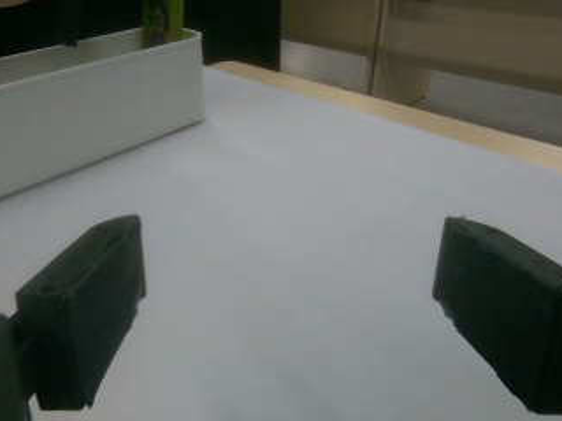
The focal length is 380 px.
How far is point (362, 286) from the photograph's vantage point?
9.68 inches

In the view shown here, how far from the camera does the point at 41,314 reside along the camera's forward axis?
0.060 meters

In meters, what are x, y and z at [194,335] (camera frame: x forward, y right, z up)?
(0.216, -0.050, -0.072)

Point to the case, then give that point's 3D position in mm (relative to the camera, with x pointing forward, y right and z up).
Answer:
(165, 20), at (400, -124, 205)

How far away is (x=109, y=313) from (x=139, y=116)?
344 mm

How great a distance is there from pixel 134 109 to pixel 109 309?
1.115 ft

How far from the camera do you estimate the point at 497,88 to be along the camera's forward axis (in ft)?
7.322

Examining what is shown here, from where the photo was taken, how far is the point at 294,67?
7.403 feet

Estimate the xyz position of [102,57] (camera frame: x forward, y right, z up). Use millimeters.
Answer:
(419, -203, 175)

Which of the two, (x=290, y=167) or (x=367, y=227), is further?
(x=290, y=167)

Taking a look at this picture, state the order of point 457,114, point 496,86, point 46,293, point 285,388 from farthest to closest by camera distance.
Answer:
1. point 496,86
2. point 457,114
3. point 285,388
4. point 46,293

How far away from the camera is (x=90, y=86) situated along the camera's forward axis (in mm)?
332

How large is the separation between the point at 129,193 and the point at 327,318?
208 millimetres

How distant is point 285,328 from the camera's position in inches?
8.68

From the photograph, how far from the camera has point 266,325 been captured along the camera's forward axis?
22.2cm

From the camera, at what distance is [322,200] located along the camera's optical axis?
318mm

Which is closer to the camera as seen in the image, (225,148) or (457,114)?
(225,148)

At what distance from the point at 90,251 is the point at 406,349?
18.5cm
